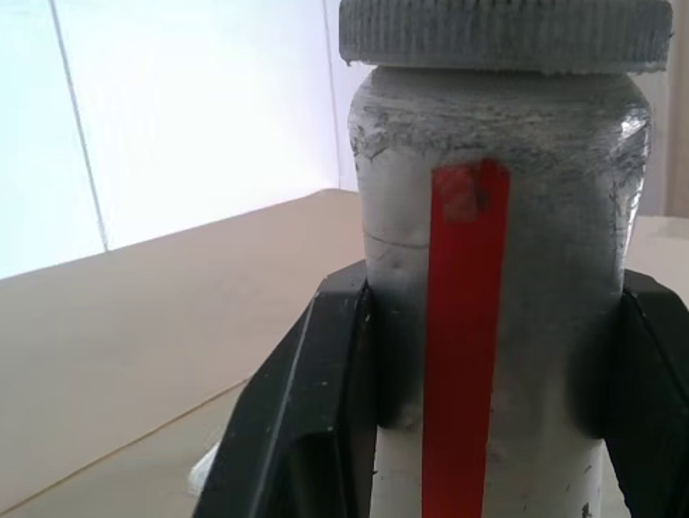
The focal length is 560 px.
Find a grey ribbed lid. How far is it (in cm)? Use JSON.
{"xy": [506, 24], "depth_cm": 6.3}
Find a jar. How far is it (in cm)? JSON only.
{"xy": [504, 172], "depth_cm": 6.6}
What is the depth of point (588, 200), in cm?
6.8
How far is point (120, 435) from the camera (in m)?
0.295
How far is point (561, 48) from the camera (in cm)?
6.4
